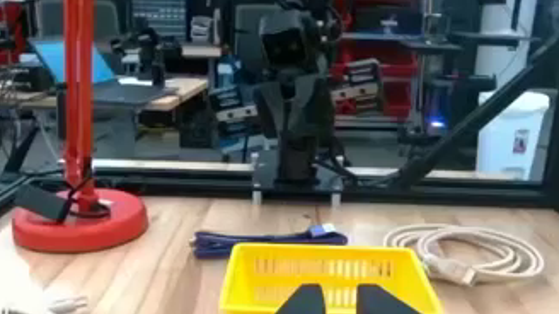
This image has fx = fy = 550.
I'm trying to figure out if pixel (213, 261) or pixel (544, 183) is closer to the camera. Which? Going with pixel (213, 261).
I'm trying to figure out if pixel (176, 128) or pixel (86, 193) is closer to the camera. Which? Going with pixel (86, 193).
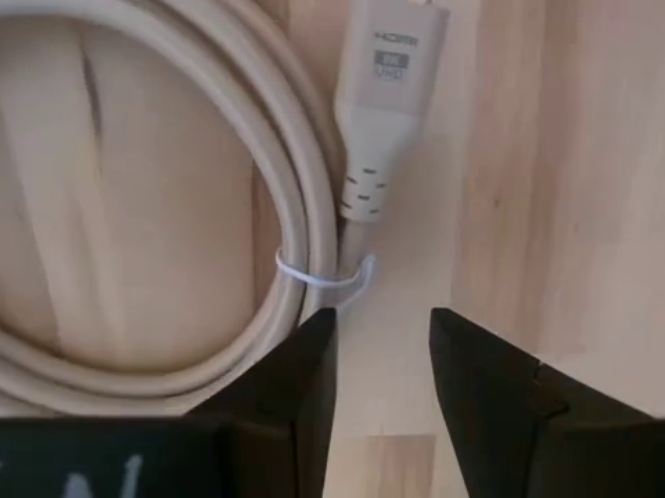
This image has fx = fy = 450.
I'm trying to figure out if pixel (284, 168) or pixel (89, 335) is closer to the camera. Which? Going with pixel (284, 168).
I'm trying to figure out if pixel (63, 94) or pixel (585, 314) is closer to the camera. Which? Going with pixel (63, 94).
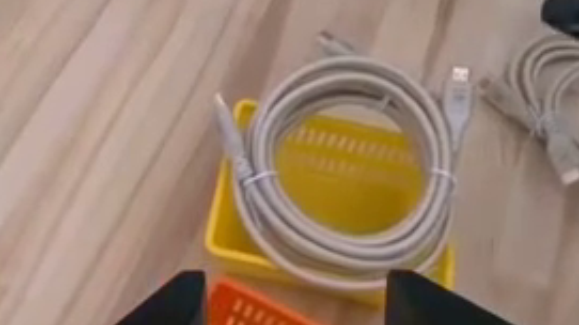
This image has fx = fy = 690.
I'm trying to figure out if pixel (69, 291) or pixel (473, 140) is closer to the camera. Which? Going with pixel (69, 291).
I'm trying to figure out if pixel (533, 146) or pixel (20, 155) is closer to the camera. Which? Going with pixel (20, 155).
